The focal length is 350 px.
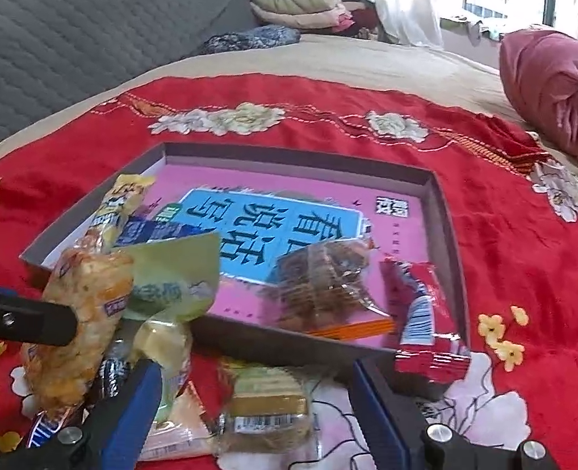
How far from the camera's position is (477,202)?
321mm

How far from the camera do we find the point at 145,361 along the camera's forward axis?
0.343 feet

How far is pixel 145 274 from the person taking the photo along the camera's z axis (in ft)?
0.553

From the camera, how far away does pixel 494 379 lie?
0.555 ft

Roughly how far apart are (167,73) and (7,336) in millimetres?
909

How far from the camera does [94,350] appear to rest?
145 mm

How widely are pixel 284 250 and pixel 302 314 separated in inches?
3.43

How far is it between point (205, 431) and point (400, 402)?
4.03 inches

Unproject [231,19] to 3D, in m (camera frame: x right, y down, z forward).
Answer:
(-0.237, -1.014, 1.387)

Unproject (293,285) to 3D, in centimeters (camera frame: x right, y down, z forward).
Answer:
(0.3, 2.7, 18.9)

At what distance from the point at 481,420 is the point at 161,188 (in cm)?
33.9

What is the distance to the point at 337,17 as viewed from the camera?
1.598m

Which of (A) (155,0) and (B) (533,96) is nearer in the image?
(B) (533,96)

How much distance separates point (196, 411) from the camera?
0.151 m

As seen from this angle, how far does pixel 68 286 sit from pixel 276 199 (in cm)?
21.2

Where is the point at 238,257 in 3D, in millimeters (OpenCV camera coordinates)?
(-37, 16, 253)

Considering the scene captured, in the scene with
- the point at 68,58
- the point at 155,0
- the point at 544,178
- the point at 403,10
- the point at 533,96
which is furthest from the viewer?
the point at 403,10

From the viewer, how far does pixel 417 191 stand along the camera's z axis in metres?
0.334

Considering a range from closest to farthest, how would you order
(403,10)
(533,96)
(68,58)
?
(533,96), (68,58), (403,10)

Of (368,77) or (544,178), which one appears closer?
(544,178)

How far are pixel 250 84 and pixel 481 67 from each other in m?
1.243

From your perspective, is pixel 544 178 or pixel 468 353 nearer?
pixel 468 353

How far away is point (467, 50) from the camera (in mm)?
2212
